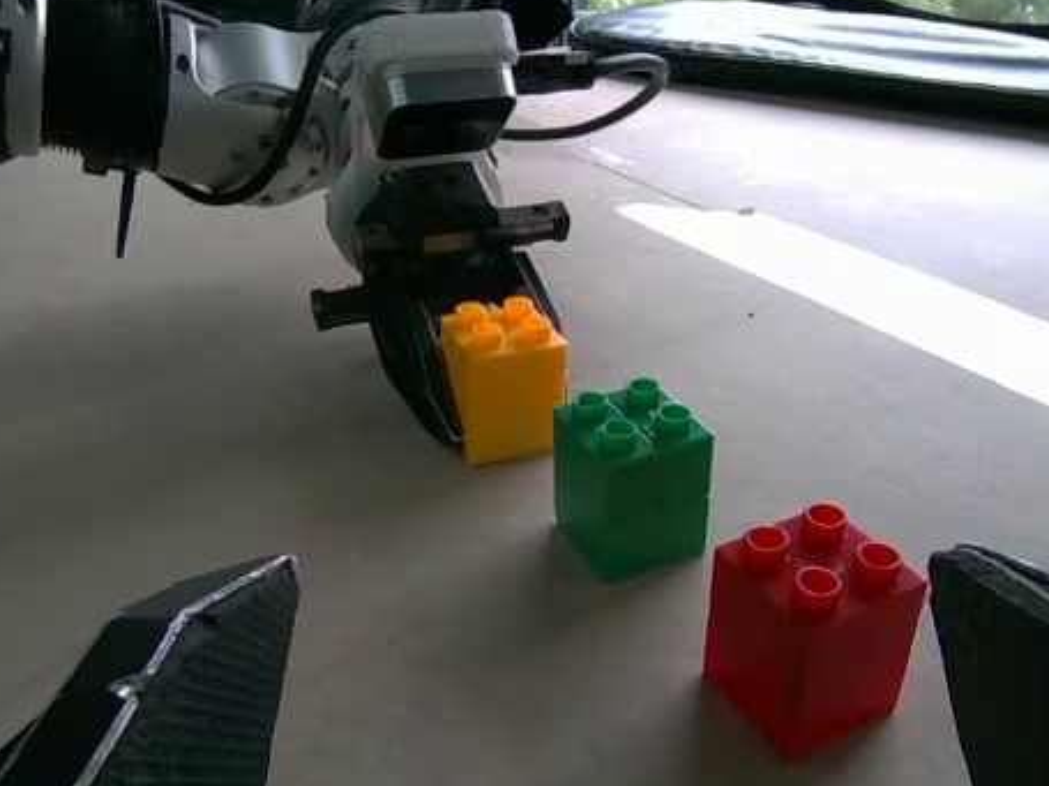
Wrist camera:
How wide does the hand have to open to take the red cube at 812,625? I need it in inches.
About 1.9 inches.
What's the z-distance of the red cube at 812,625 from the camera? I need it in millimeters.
171 millimeters.
